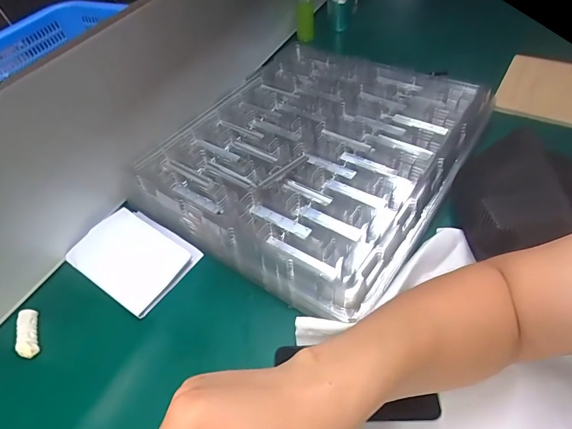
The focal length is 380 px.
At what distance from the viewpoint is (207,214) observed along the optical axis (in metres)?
0.466

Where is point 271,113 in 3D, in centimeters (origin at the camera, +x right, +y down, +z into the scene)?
(-2.4, -16.5, 62.2)

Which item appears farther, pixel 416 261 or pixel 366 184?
pixel 366 184

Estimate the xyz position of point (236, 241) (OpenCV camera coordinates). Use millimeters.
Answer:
(-59, 32, 448)

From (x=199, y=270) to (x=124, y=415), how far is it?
0.556 ft

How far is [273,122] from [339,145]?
0.122 m

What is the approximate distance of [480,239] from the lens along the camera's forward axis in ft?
1.434

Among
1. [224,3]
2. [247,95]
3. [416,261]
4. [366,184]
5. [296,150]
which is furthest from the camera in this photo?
[224,3]

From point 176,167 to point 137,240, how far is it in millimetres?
118

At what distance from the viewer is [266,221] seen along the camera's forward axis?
465mm

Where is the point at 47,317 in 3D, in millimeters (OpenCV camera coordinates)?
(-283, 122, 452)

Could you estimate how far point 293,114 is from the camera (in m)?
0.601

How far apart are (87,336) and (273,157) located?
32.8 centimetres

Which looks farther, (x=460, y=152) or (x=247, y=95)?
(x=247, y=95)

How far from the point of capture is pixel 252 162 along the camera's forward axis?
53.5 cm

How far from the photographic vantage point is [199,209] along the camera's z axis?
0.472 metres

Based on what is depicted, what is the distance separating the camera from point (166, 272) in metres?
0.470

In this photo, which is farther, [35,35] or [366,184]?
[35,35]

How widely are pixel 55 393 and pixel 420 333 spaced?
0.379 meters

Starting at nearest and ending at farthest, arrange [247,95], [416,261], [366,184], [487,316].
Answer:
1. [487,316]
2. [416,261]
3. [366,184]
4. [247,95]

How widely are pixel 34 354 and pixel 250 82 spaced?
51.8 cm

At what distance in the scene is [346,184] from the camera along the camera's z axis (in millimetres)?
498

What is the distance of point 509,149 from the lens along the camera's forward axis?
52.7 cm
